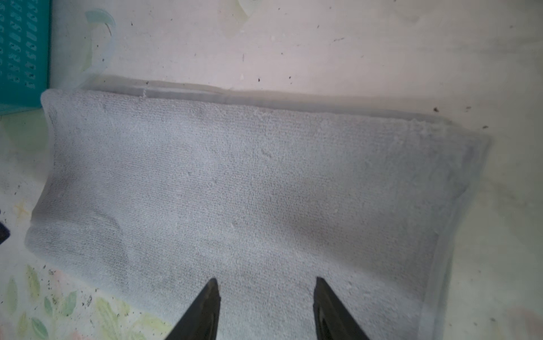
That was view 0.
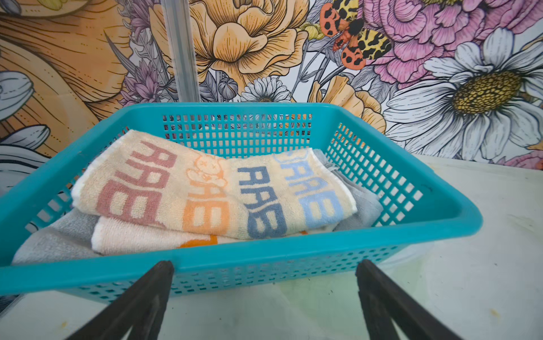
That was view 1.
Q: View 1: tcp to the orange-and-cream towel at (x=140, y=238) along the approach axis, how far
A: Roughly 43 millimeters ahead of the tips.
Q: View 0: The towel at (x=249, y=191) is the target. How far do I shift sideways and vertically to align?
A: 11 millimeters left and 17 millimeters up, then it's aligned.
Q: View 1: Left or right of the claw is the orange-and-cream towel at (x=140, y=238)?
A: Should be left.
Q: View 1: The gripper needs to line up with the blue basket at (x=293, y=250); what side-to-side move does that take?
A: For the blue basket at (x=293, y=250): 19 millimeters right.
